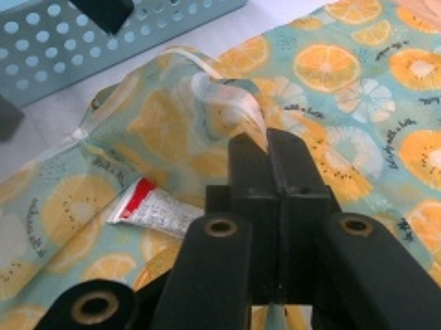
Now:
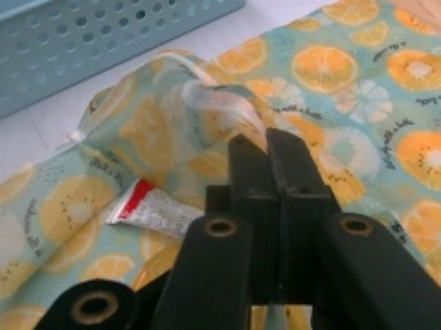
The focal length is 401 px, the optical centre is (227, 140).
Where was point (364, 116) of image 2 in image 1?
[367, 115]
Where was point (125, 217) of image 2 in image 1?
[127, 217]
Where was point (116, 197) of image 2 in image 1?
[117, 196]
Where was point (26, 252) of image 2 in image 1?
[28, 252]
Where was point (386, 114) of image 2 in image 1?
[389, 114]
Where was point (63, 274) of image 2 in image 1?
[64, 274]
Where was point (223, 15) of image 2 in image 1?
[224, 13]
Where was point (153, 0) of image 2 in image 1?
out of view
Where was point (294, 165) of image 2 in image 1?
on the gripper
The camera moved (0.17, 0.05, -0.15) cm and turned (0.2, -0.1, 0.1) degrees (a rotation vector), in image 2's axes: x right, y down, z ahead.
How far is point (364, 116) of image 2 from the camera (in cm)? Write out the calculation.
Match in image 1: (367, 115)
Lens distortion: small
With the camera's turn undone = (367, 115) rotated by (-0.2, 0.1, -0.1) degrees = (368, 116)
Disparity in x = 368 - 364 = 4 px, too small to triangulate
Depth by eye ≈ 28.3 cm
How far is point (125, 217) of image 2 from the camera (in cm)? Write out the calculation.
Match in image 1: (127, 217)
Lens distortion: small
With the camera's turn undone = (127, 217) rotated by (-0.2, 0.1, -0.1) degrees = (128, 219)
Disparity in x = 128 - 125 = 3 px, too small to triangulate
Depth by eye ≈ 24.0 cm
